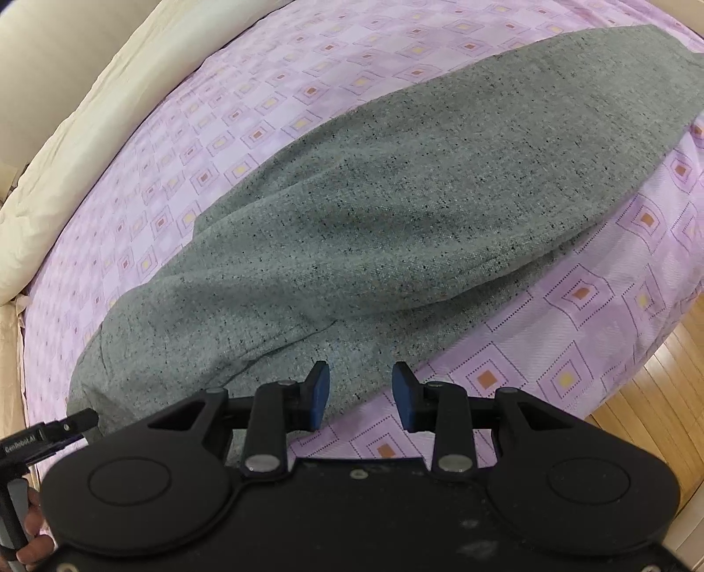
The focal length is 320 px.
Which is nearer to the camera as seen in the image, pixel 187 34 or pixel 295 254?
pixel 295 254

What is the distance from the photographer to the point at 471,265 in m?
0.176

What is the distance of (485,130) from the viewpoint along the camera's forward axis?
201 mm

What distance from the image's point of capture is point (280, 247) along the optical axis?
0.683 ft

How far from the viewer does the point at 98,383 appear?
232 mm

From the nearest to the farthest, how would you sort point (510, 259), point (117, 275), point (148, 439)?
point (148, 439), point (510, 259), point (117, 275)

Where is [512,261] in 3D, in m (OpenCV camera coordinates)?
(0.085, -0.016, 0.171)

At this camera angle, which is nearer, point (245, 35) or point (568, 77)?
point (568, 77)

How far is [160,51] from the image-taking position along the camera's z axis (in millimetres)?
483

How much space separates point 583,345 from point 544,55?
247mm

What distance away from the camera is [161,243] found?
323 mm

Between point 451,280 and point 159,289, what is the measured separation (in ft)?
0.704

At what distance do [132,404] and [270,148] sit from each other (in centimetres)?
27.9

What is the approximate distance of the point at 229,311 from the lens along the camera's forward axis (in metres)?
0.209

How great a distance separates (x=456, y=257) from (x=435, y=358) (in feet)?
0.191

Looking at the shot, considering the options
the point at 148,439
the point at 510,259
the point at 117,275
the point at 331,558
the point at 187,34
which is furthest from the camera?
the point at 187,34

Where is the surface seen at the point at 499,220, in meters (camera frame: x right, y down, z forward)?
(0.082, -0.041, 0.180)

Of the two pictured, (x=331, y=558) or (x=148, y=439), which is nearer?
(x=331, y=558)

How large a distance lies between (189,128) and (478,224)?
44.1 cm

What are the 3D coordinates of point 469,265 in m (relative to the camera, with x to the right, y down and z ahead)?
(0.061, -0.013, 0.176)

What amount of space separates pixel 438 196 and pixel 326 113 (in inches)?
7.20

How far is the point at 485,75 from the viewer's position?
21.4 cm

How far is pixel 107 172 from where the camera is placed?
0.488 meters
